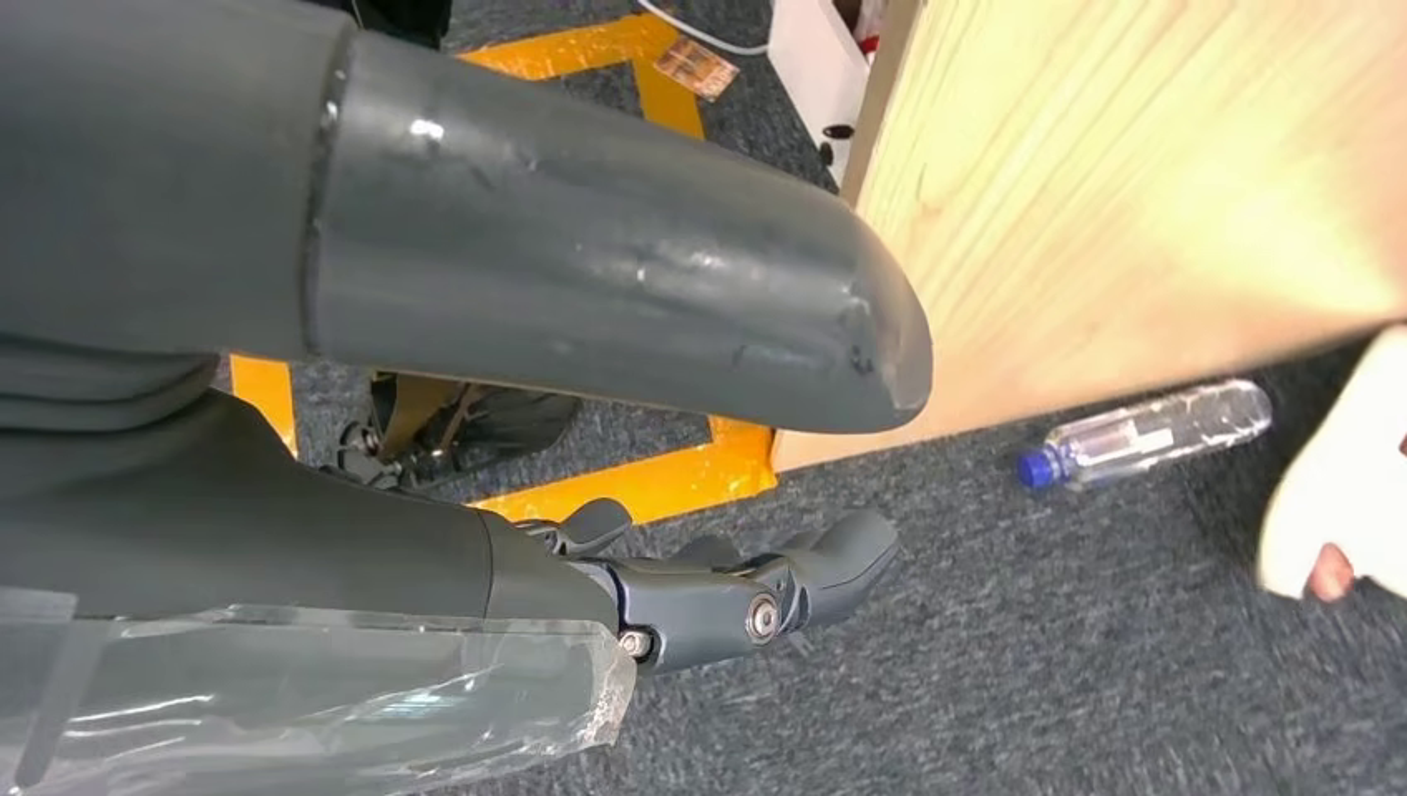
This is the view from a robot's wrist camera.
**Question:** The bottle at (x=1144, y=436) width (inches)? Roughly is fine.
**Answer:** 2in

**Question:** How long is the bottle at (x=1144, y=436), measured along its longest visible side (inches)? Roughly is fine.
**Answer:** 9in

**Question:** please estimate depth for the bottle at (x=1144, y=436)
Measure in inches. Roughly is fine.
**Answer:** 24in

